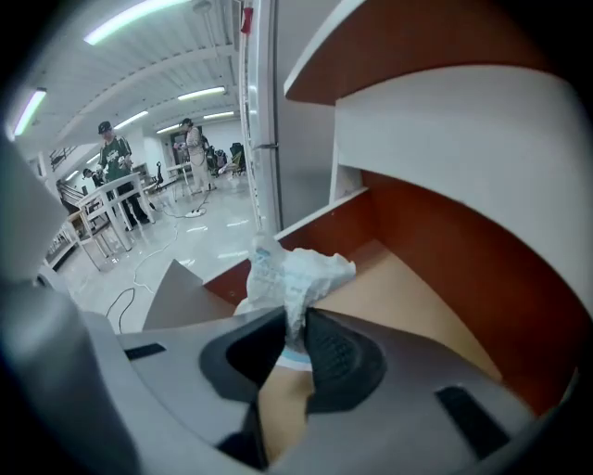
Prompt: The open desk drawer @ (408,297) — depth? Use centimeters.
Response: 14.3 centimeters

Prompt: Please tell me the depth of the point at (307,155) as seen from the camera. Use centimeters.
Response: 43.6 centimeters

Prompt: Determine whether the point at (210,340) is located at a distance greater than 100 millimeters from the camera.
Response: No

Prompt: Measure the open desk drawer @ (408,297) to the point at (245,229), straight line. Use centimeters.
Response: 136.8 centimeters

